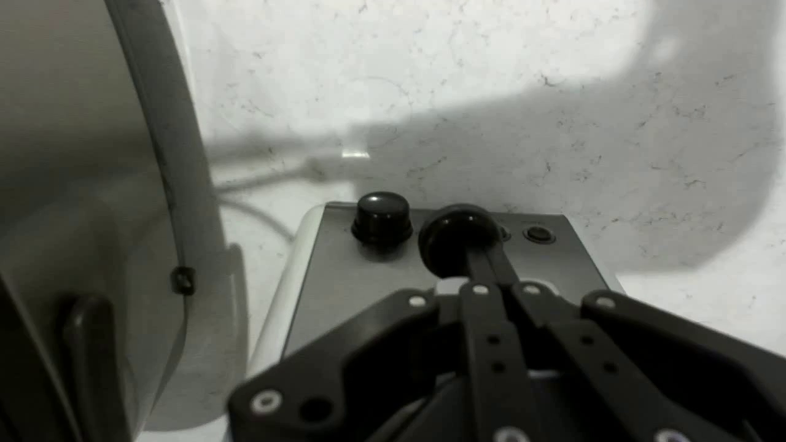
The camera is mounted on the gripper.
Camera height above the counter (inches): 9.3
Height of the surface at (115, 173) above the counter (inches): 2.9
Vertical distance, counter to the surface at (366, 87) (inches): 0.0
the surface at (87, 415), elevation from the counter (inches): 5.3
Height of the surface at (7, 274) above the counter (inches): 5.3
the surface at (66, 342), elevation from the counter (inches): 5.0
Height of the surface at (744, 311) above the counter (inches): 0.0
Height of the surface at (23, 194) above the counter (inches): 4.6
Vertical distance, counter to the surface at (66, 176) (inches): 3.9
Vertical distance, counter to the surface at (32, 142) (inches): 4.2
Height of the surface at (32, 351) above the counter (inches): 5.4
